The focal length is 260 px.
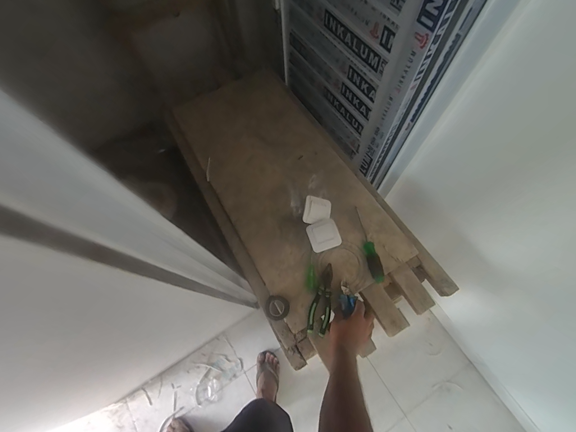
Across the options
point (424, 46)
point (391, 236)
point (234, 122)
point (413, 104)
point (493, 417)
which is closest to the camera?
point (424, 46)

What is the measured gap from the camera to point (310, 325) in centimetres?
64.8

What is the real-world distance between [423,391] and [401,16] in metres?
1.340

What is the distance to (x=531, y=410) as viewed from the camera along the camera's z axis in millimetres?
1046

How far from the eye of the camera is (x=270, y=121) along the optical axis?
3.025 feet

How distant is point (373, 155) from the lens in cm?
84.9

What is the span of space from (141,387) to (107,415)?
15.3 cm

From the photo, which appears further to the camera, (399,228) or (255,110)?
(255,110)

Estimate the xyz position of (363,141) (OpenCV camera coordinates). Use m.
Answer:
(0.258, -0.256, 0.907)

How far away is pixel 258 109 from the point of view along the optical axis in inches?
36.95

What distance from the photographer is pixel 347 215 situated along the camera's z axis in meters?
0.764

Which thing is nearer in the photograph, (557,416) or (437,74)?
(437,74)

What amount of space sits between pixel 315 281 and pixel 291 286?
0.066 meters

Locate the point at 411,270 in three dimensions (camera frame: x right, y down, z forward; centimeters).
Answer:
(32.7, 14.3, 70.1)

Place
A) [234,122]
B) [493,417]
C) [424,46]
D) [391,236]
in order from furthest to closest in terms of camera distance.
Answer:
[493,417], [234,122], [391,236], [424,46]

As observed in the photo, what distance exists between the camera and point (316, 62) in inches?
35.10

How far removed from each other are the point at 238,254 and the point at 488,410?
117.6cm

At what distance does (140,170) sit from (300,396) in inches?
49.11

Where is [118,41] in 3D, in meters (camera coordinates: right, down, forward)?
(-0.647, -0.663, 1.008)

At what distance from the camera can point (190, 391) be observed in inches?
44.00

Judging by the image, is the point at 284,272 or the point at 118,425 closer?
the point at 284,272

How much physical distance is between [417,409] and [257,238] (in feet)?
3.431

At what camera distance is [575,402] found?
0.880m
